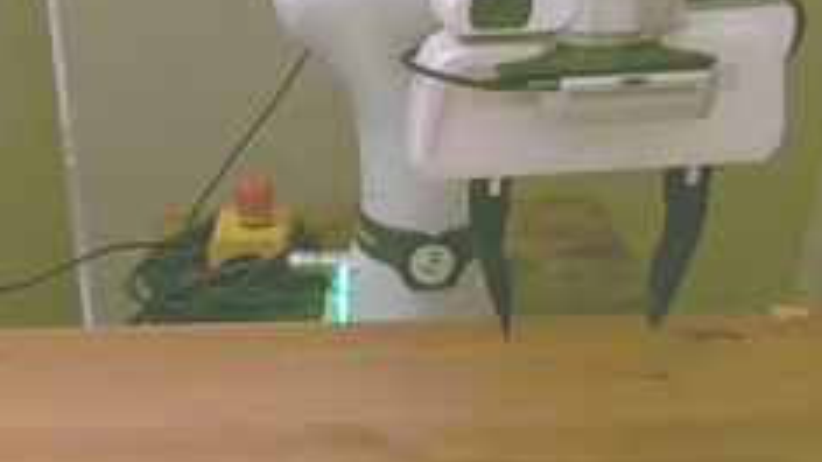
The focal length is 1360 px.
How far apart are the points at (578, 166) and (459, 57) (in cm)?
9.3
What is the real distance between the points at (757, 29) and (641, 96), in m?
0.064
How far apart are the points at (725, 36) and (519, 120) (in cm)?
11.1
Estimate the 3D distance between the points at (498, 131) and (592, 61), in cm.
5.9
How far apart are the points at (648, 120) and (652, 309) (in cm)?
11.8
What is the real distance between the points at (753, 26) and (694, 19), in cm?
3.0
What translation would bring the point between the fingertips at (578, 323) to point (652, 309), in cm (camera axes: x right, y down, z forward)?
4.0, -0.7, -0.9
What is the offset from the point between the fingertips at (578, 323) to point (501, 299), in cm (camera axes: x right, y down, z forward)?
-4.9, -1.3, -1.9
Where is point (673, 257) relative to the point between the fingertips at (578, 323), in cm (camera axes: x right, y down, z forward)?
4.5, -3.5, -3.2
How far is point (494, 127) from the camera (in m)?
0.723
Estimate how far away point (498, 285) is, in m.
0.774
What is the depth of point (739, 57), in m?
0.705
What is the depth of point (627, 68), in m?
0.696
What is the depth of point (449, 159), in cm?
73.1
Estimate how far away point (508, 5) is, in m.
0.677
